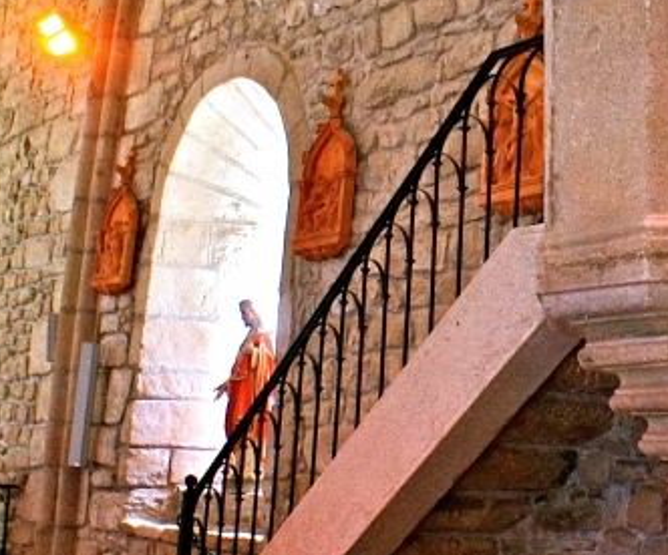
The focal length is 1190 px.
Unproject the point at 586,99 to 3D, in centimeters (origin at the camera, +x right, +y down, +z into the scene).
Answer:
(61, -43, 284)

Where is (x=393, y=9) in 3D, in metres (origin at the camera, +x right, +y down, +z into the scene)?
(0.27, -1.22, 5.37)

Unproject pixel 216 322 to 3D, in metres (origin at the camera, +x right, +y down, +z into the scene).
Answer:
(-0.70, 0.27, 7.10)

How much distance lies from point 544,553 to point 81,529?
12.3 feet

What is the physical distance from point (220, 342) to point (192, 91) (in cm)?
149

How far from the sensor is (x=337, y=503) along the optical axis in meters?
3.80

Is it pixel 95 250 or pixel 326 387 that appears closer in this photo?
pixel 326 387

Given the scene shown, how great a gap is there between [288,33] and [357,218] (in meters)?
1.25

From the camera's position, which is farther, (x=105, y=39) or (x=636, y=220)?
(x=105, y=39)

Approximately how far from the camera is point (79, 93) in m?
7.72

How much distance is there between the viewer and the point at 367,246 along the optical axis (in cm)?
393

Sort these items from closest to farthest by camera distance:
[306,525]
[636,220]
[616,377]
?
[636,220] < [616,377] < [306,525]

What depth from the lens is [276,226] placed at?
24.4 ft

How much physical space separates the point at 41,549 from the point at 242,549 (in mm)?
2064

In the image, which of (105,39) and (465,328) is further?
(105,39)

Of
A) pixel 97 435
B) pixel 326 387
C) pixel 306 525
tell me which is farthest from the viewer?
pixel 97 435

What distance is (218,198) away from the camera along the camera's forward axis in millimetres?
7054

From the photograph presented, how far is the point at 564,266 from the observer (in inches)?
110

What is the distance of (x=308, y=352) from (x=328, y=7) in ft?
5.59

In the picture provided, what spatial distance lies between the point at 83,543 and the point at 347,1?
3.52 meters

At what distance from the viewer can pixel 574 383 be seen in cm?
345

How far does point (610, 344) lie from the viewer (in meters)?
2.82

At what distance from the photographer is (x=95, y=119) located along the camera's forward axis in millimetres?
7483
